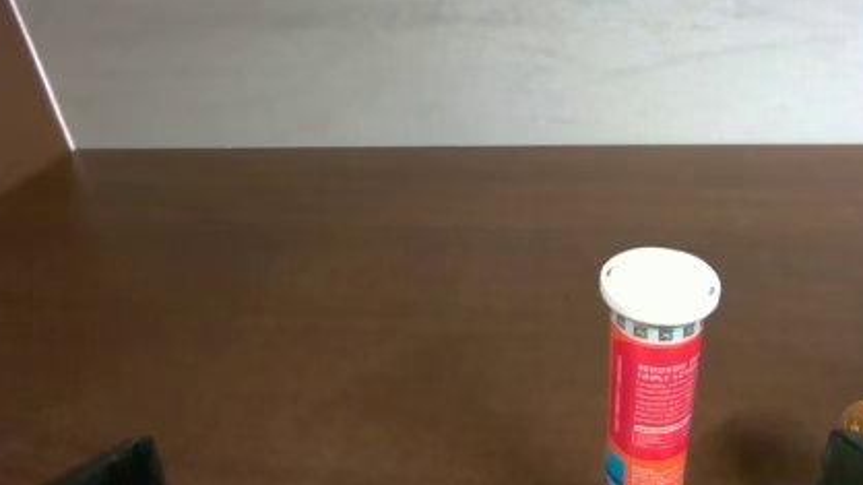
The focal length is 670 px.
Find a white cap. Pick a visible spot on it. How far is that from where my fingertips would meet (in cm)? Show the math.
Where the fingertips would meet: at (491, 469), depth ≈ 9.5 cm
White cap: at (657, 283), depth ≈ 18.8 cm
Ahead = object depth - fingertip depth = 18.8 - 9.5 = 9.3 cm
Right of the fingertips ≈ 4.5 cm
Down from the fingertips ≈ -1.9 cm
Total distance = √(ahead² + right² + down²) = √(9.3² + 4.5² + (-1.9)²) = 10.5 cm
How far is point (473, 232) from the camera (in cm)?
50.3
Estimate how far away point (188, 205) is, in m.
0.574
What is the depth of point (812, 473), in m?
0.295
